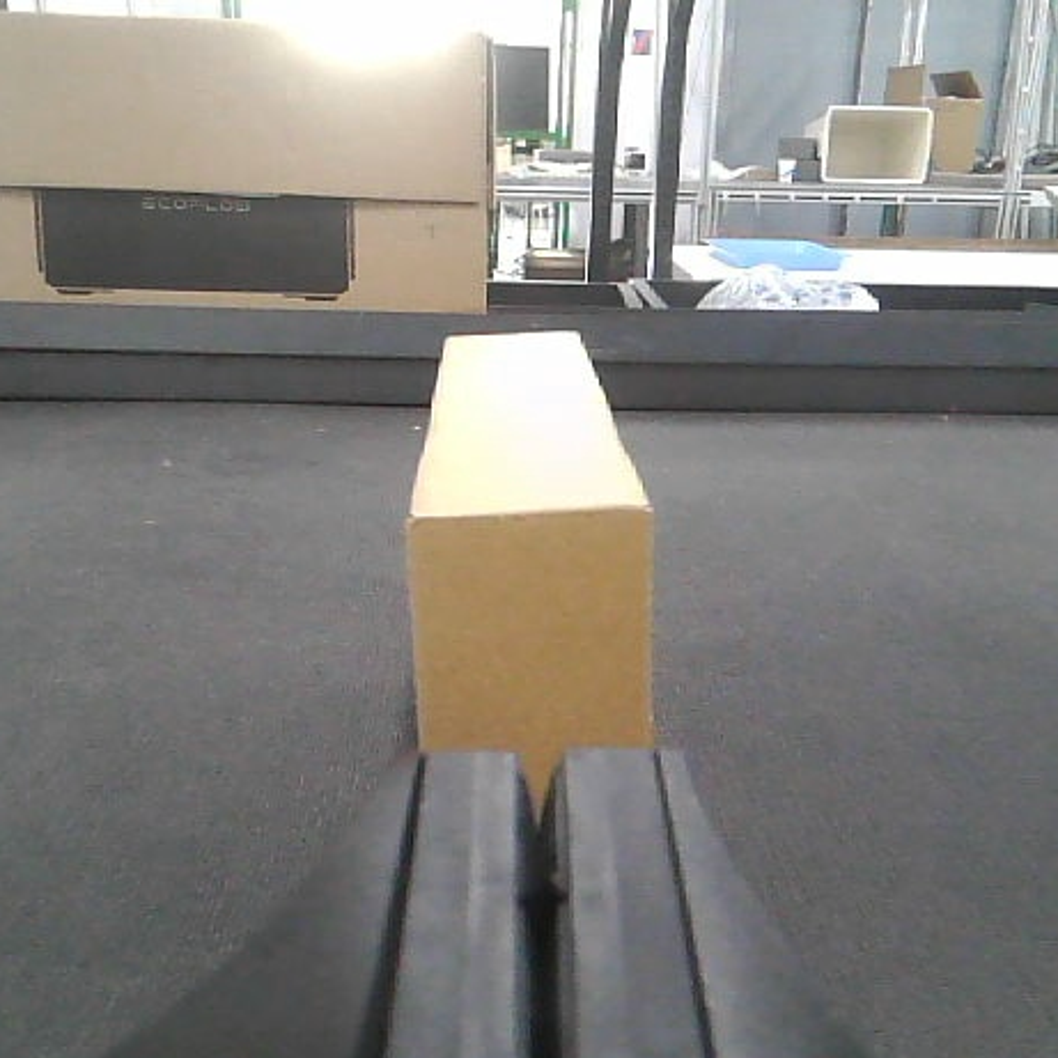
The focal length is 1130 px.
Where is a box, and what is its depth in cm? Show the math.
Location: (531, 510)
Edges: (409, 570), (650, 567)
Size in pixels = √((650 - 409)² + (570 - 567)²) = 241 px
Real size ≈ 5.5 cm
Depth = focal length × real size / size in pixels = 1130 × 5.5 / 241 = 25.8 cm
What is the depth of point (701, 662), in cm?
50.3
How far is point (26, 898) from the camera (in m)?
0.34
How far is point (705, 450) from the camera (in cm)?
83.0
